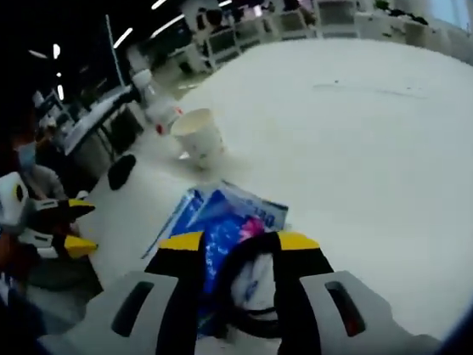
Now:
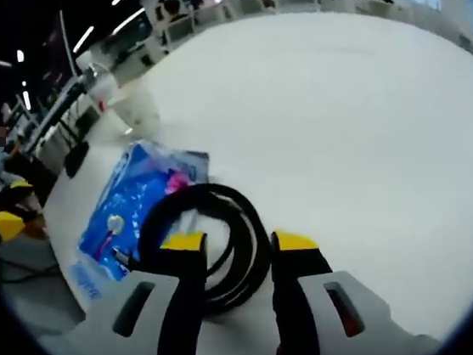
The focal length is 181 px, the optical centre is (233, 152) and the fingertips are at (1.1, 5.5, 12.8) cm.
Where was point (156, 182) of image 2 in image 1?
[230, 223]
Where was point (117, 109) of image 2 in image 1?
[183, 141]
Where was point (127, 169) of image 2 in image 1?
[202, 211]
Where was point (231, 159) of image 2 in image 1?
[303, 206]
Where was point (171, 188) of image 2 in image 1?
[246, 232]
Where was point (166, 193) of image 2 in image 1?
[241, 236]
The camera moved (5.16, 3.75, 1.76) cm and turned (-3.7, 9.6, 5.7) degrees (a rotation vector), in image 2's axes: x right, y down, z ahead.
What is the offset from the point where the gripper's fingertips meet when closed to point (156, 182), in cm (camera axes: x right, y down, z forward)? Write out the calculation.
Same point in image 1: (230, 223)
Lens distortion: too large to triangulate
Depth by eye ≈ 16.7 cm
Right of the camera ≈ -7.7 cm
Down from the camera ≈ 3.0 cm
From the fingertips = (right, down, depth) - fingertips = (-7.7, 3.0, 16.7) - (1.1, 5.5, 12.8) = (-8.8, -2.5, 3.9) cm
Between the fingers? no
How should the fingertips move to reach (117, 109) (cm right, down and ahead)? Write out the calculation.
Same point in image 1: (183, 141)
Lens distortion: too large to triangulate
Depth by eye ≈ 21.0 cm
Right of the camera ≈ -16.3 cm
Down from the camera ≈ -6.0 cm
From the fingertips = (right, down, depth) - fingertips = (-16.3, -6.0, 21.0) - (1.1, 5.5, 12.8) = (-17.4, -11.5, 8.2) cm
Between the fingers? no
